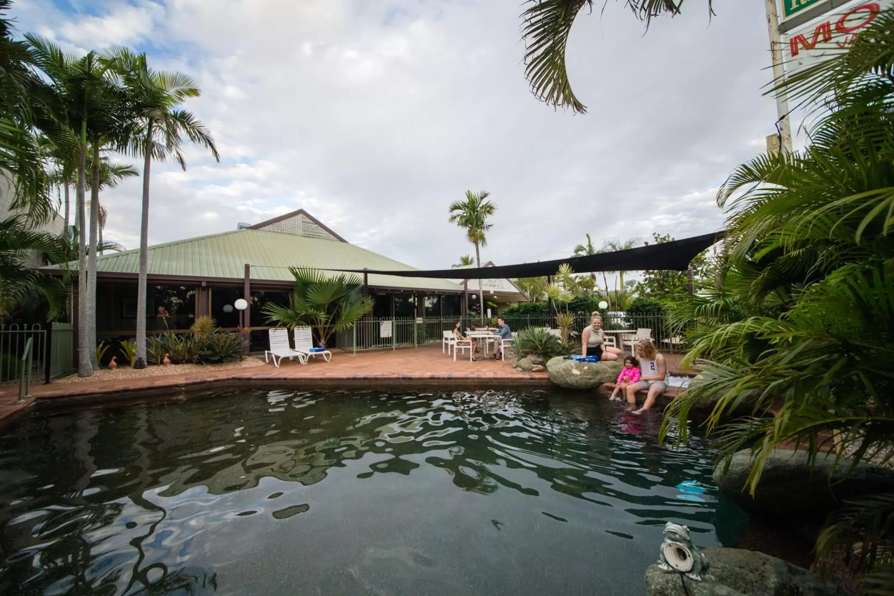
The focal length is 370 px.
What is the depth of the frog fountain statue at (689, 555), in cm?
179.3
